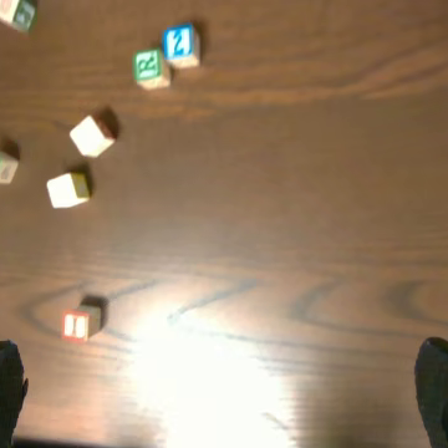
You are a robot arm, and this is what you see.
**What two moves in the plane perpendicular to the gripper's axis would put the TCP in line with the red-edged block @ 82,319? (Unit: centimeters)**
Go 14.5 centimeters left and 21.1 centimeters down.

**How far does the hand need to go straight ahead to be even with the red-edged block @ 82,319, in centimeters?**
Roughly 28.8 centimeters ahead of the tips.

